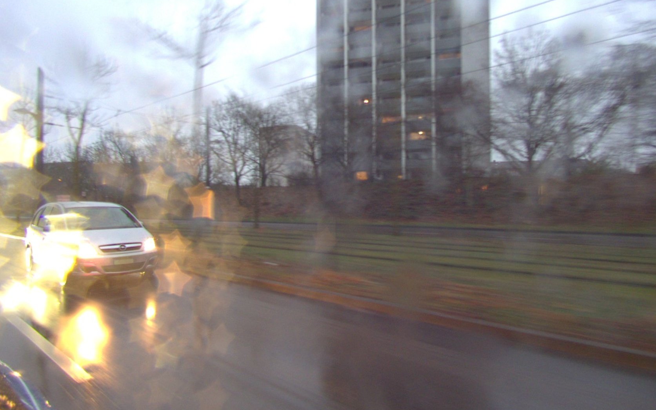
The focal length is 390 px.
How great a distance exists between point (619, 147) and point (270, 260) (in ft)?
82.5

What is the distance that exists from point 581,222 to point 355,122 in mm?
18019

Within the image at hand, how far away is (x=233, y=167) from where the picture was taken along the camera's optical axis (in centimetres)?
4452

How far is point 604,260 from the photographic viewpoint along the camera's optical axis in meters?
9.03

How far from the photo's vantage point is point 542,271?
753 cm

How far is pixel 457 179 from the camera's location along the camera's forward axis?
3112 cm

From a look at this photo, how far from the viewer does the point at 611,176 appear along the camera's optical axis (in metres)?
23.9

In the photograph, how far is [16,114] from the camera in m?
20.0

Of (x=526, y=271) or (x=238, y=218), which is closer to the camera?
(x=526, y=271)

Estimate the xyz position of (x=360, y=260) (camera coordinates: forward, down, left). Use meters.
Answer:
(9.70, 1.33, -0.83)

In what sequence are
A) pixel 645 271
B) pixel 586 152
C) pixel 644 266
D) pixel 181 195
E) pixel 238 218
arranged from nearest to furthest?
pixel 645 271 → pixel 644 266 → pixel 586 152 → pixel 238 218 → pixel 181 195

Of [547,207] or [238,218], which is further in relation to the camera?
[238,218]

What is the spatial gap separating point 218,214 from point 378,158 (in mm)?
19326

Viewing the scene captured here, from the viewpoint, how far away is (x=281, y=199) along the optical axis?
137ft

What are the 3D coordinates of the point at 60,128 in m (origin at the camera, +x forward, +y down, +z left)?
(21.34, -3.99, 14.30)

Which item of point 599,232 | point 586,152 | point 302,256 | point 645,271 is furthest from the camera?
point 586,152

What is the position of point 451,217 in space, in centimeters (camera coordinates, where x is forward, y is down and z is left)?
(2654, 84, -843)

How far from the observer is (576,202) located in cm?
2277

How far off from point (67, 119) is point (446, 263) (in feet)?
58.5

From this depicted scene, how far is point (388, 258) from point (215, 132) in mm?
34833

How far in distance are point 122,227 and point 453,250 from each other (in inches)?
345

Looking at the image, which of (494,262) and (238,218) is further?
(238,218)

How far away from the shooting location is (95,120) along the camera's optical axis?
688 inches
